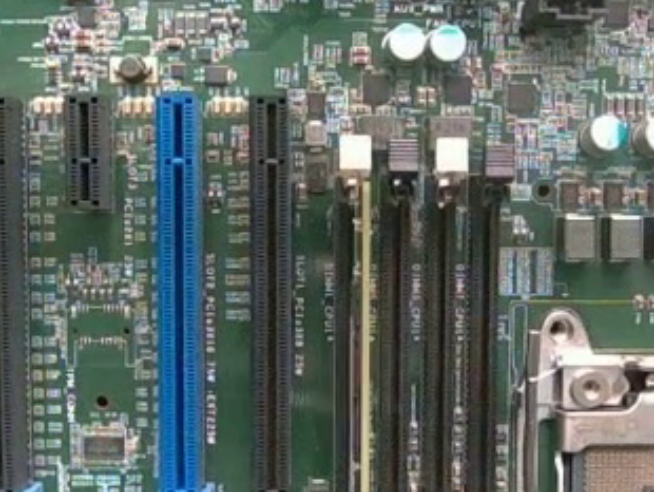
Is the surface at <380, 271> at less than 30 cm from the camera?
Yes
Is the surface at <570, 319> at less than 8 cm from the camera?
No
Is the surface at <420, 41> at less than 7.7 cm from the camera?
No
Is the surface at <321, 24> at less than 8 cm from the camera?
No
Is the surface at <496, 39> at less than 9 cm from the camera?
No
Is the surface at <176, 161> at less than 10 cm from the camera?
No
